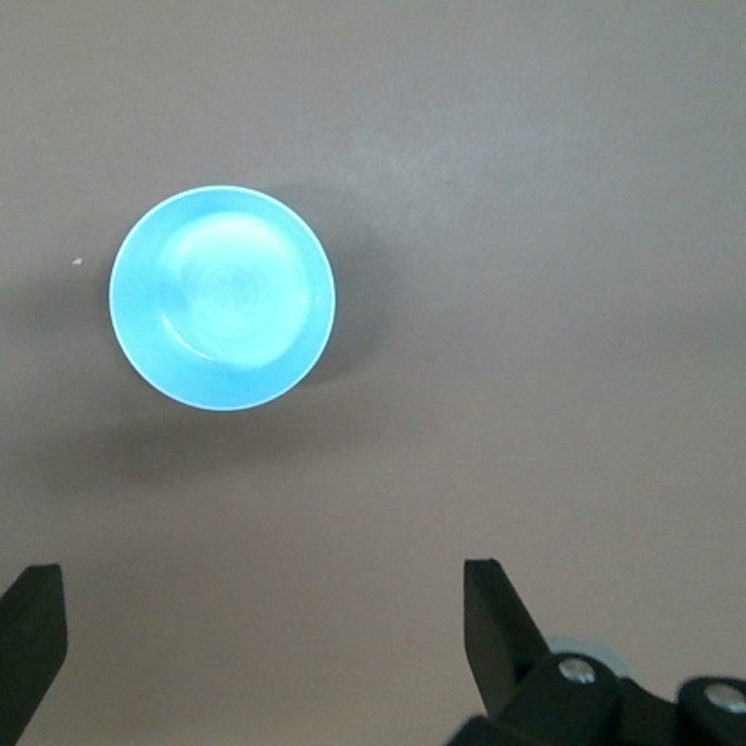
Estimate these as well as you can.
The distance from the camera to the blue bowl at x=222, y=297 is 41.2 cm.
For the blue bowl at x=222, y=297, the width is 12.8 cm.
